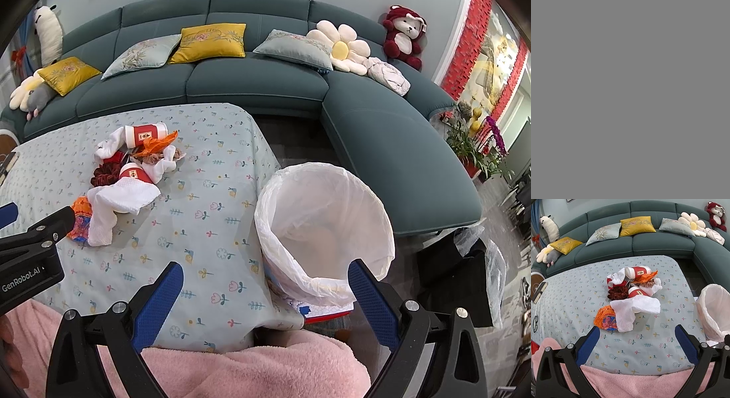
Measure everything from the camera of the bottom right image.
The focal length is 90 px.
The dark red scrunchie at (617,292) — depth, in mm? 370 mm
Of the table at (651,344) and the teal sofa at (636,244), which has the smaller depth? the table
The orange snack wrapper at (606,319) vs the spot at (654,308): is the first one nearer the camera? no
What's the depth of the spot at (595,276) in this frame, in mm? 487 mm
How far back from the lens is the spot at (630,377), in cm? 19.5 cm
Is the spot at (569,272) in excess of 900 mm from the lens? no
